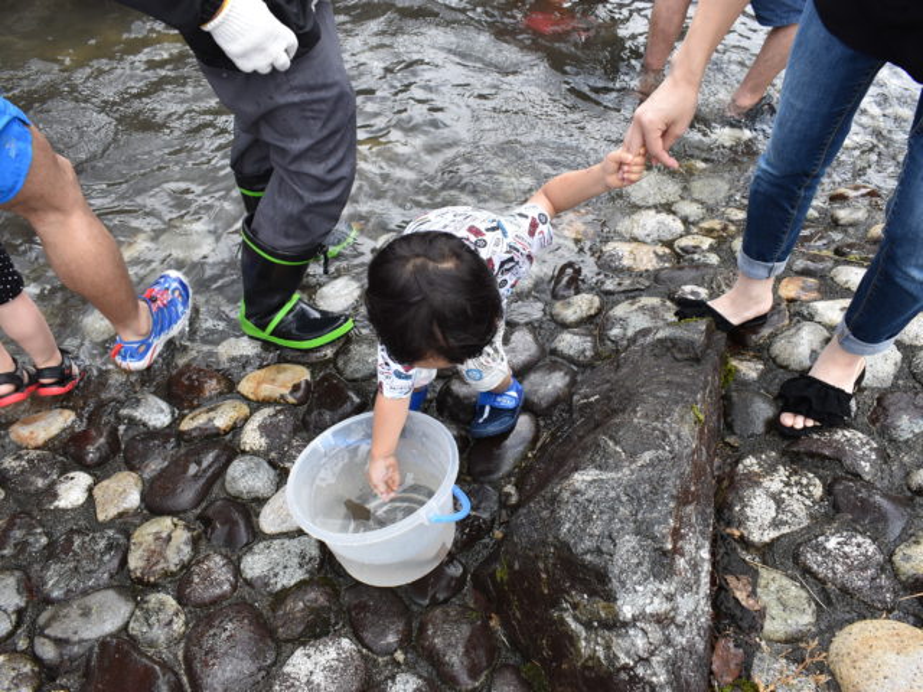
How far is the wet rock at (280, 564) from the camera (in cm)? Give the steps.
Edges: (241, 577), (320, 545)
Real size ≈ 26.8 cm
Size in pixels = √((320 − 241)² + (577 − 545)²) = 85 px
Focal length ≈ 660 px
Distance from the camera = focal length × real size ÷ size in pixels = 660 × 26.8 ÷ 85 = 208.1 cm
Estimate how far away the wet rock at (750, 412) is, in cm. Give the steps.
Edges: (745, 387), (745, 438)
Real size ≈ 18.0 cm
Size in pixels = 438 − 387 = 51 px
Distance from the camera = focal length × real size ÷ size in pixels = 660 × 18.0 ÷ 51 = 232.9 cm
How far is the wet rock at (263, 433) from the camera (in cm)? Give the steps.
Edges: (240, 433), (295, 433)
Real size ≈ 20.5 cm
Size in pixels = 295 − 240 = 55 px
Distance from the camera = focal length × real size ÷ size in pixels = 660 × 20.5 ÷ 55 = 246.0 cm
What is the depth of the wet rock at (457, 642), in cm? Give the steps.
Edges: (455, 603), (455, 691)
Real size ≈ 25.1 cm
Size in pixels = 691 − 603 = 88 px
Distance from the camera = focal length × real size ÷ size in pixels = 660 × 25.1 ÷ 88 = 188.2 cm
